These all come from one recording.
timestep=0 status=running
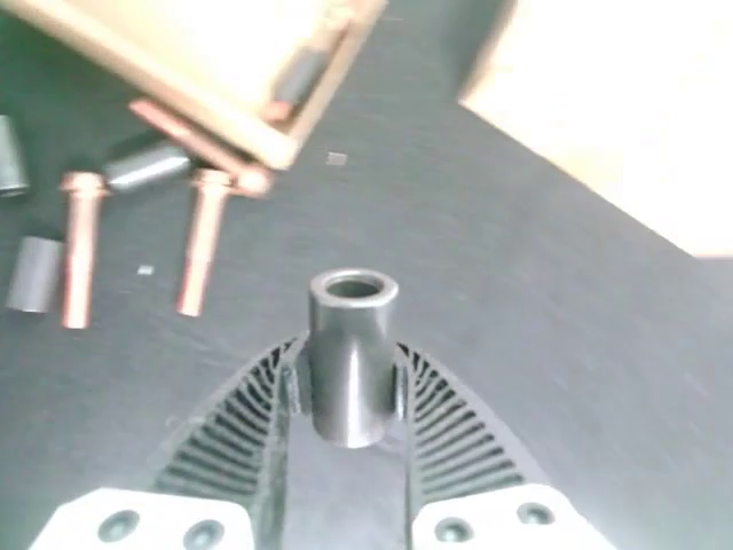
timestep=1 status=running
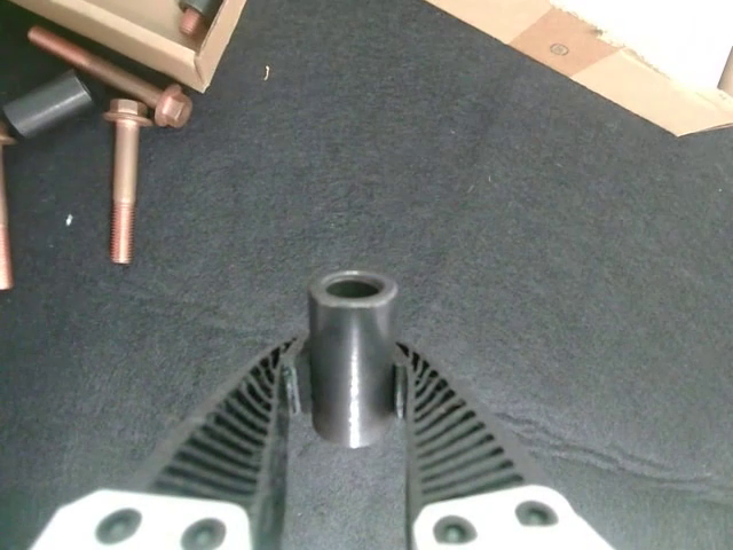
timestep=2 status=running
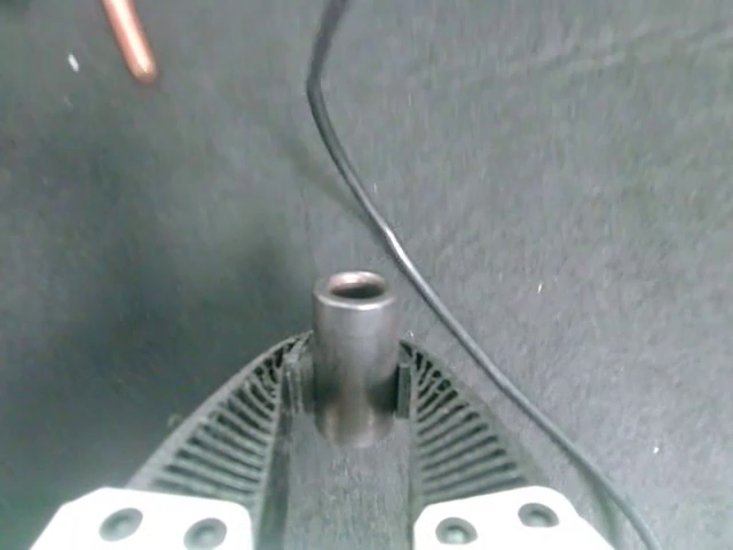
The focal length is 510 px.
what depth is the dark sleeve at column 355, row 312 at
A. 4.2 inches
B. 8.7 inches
A
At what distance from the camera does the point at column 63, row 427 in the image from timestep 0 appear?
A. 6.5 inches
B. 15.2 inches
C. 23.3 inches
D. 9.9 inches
D
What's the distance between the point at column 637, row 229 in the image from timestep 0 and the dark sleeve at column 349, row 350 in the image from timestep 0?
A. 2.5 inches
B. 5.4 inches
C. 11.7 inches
C
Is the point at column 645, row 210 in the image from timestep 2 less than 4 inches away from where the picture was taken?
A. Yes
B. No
B
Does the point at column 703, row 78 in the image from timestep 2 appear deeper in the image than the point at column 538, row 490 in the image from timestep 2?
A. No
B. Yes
B
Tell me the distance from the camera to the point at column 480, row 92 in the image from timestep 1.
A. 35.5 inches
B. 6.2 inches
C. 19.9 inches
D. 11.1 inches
D
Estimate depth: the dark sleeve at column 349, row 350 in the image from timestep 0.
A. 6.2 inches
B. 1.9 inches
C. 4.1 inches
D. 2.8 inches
C
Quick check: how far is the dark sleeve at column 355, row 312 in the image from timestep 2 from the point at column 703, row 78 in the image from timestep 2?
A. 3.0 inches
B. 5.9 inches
B
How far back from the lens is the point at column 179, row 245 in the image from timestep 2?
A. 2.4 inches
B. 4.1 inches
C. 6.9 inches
C
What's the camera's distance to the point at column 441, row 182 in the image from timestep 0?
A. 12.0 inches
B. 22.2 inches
A
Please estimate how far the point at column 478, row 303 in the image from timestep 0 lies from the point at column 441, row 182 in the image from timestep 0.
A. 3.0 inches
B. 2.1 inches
A
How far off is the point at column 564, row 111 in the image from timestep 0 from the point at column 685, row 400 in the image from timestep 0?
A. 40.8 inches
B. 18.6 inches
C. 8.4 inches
C
